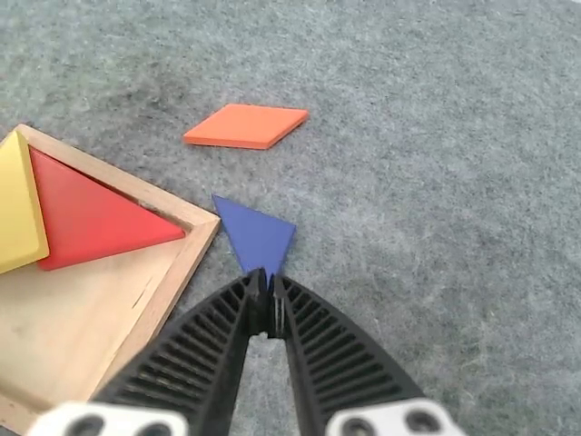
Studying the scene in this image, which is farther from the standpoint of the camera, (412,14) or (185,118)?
(412,14)

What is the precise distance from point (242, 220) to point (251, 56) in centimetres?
12.1

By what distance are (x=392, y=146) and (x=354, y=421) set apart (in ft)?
0.682

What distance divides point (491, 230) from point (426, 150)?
0.201 ft

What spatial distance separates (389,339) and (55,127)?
0.217m

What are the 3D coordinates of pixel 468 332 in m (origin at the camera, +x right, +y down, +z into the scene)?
(0.095, 0.061, 0.216)

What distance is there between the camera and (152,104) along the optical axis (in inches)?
9.83

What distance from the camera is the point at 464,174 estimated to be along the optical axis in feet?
0.835

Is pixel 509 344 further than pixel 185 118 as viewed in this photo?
No

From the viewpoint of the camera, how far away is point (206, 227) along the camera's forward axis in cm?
21.7

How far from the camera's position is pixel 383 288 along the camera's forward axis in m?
0.221

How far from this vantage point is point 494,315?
0.727 feet

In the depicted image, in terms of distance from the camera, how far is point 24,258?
19.4 centimetres

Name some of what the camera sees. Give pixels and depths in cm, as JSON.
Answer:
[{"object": "orange parallelogram", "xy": [246, 125], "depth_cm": 24.3}, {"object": "blue triangle", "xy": [256, 234], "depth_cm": 21.4}]

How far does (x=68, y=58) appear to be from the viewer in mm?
255

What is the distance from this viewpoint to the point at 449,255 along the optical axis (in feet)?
0.762

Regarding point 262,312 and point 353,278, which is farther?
point 353,278

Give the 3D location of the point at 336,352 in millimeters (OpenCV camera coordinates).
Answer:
(11, 31, 94)
